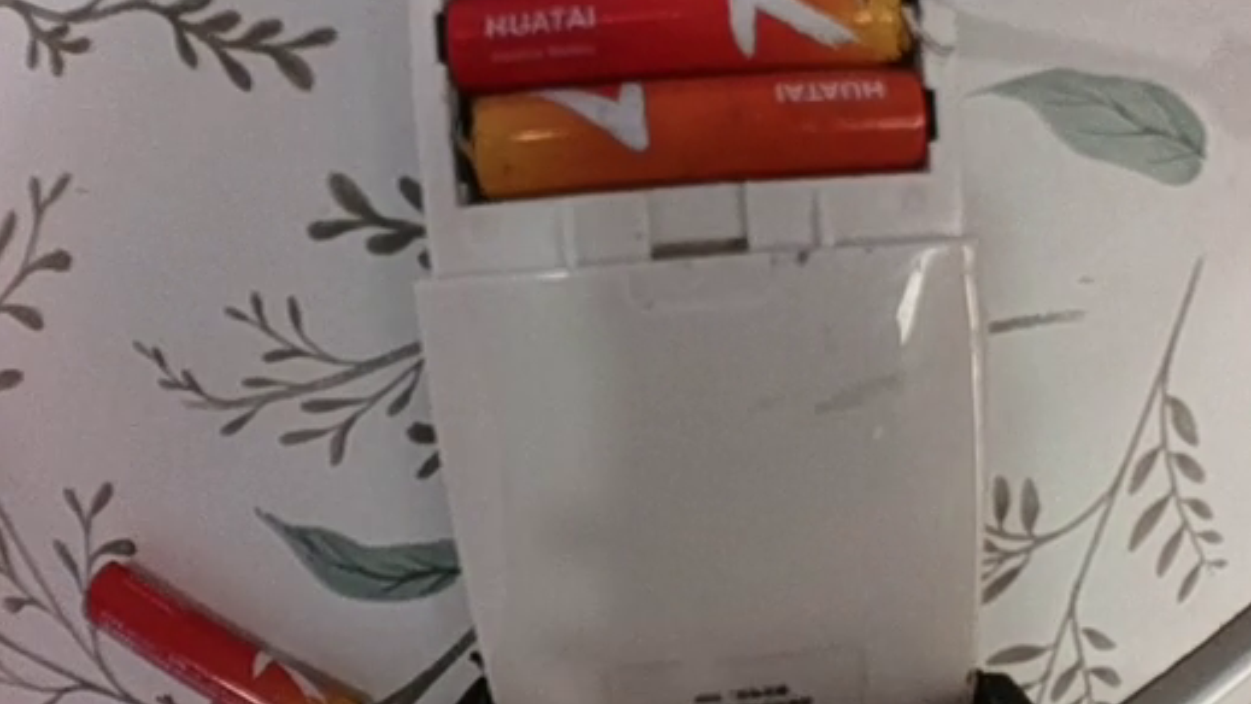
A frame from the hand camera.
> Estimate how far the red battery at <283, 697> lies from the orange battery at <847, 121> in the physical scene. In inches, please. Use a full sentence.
The orange battery at <847, 121> and the red battery at <283, 697> are 3.9 inches apart.
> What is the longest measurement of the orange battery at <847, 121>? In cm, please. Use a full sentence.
The longest visible dimension of the orange battery at <847, 121> is 4.5 centimeters.
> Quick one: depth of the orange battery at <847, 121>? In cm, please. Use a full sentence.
The depth of the orange battery at <847, 121> is 7.8 centimeters.
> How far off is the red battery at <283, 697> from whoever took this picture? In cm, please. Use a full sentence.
The estimated depth of the red battery at <283, 697> from the camera is 8.9 centimeters.
